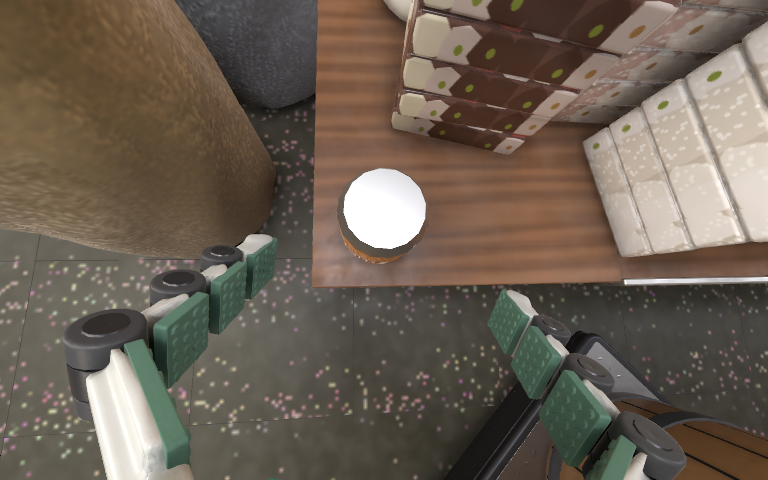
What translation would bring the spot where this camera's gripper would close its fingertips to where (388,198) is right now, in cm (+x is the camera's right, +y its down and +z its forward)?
(0.2, -5.8, 10.0)

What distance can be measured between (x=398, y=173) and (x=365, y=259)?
0.097m

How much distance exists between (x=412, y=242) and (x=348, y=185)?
76 mm

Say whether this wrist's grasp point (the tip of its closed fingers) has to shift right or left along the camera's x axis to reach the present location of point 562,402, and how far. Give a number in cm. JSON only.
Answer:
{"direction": "right", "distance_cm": 5.8}

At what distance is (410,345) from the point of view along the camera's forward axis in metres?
0.761

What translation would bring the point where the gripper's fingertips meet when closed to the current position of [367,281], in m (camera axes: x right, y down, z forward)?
(-0.021, 0.025, 0.175)

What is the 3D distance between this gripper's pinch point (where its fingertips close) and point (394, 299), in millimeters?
645

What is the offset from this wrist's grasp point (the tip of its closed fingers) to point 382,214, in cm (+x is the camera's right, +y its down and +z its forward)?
(-0.3, -4.4, 9.7)

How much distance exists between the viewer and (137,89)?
29.1 cm

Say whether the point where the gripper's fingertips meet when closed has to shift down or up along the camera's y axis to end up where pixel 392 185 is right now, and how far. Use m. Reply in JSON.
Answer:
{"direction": "up", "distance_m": 0.070}

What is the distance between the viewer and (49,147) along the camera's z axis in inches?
9.87

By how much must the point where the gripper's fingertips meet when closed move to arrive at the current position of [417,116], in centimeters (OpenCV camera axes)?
(3.5, -15.8, 16.5)

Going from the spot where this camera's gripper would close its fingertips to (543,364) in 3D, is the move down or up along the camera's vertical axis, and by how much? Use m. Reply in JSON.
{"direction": "down", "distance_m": 0.024}

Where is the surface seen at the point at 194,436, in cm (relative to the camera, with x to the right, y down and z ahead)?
(-45.3, 47.0, 67.9)

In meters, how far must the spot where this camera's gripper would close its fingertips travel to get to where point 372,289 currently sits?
0.639

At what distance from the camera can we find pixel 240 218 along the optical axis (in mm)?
603

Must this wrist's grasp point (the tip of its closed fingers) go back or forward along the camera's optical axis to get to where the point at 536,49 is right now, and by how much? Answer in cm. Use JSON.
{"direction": "forward", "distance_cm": 6.7}

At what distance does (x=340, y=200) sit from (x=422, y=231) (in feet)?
0.256

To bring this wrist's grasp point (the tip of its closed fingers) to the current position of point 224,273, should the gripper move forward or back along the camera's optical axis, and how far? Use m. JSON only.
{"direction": "back", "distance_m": 0.046}

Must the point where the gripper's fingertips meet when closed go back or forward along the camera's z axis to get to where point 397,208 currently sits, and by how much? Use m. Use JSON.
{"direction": "forward", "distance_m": 0.099}
